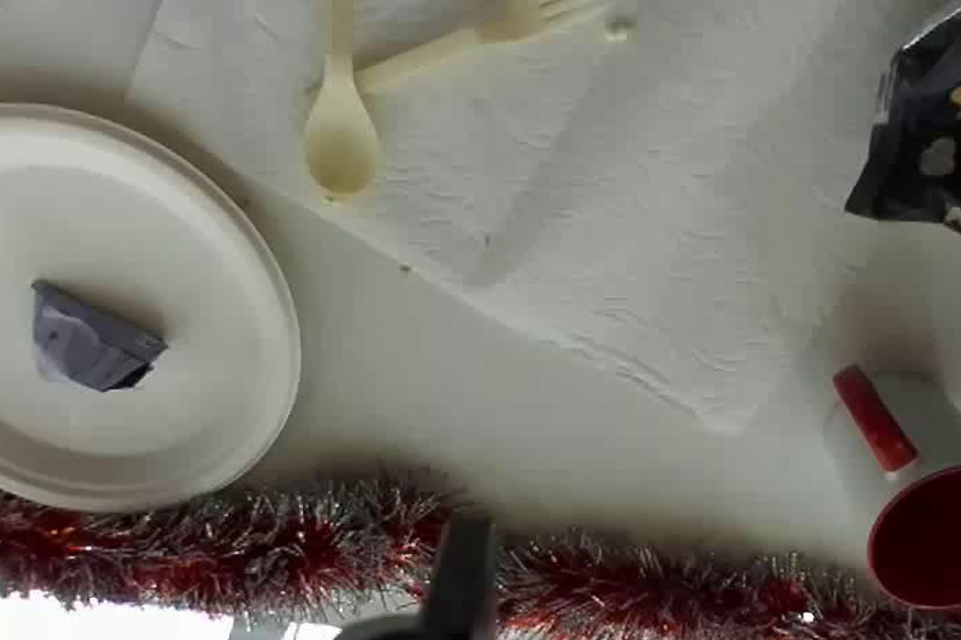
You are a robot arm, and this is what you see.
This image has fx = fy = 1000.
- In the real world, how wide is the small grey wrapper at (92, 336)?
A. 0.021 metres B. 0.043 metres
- B.
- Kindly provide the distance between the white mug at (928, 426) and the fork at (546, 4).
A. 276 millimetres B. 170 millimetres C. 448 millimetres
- A.
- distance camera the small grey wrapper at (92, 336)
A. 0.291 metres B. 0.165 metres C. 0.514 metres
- C.
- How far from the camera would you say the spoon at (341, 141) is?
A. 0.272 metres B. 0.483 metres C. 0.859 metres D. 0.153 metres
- B.
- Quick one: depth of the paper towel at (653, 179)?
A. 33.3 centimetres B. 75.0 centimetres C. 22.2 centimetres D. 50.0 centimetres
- D.
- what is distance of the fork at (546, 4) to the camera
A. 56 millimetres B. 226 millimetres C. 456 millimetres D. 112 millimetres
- C.
